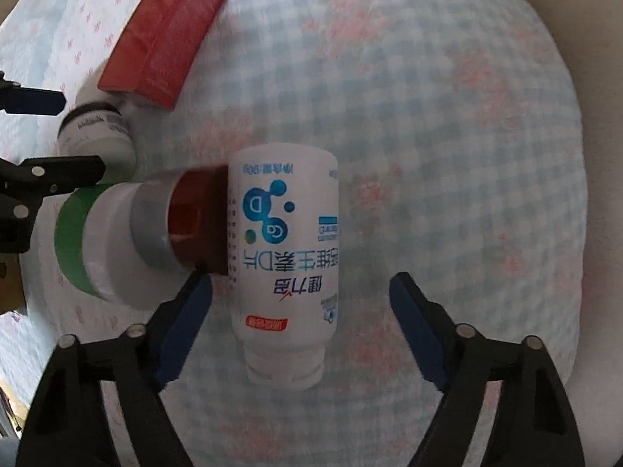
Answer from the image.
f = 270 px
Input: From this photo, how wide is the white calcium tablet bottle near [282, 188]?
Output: Around 5.0 cm, I'd say.
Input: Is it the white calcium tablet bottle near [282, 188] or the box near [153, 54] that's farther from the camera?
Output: The box is the more distant one.
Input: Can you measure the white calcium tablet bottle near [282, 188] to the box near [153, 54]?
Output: ~12.4 cm
